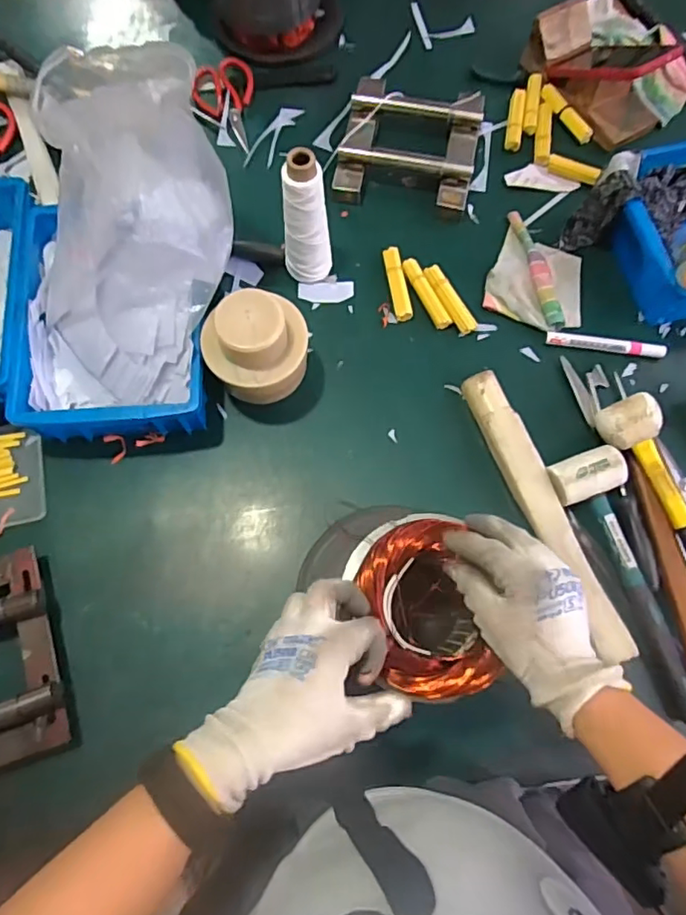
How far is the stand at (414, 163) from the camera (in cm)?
76.6
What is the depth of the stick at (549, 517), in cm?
61.9
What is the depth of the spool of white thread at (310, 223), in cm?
65.3
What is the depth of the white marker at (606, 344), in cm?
68.7
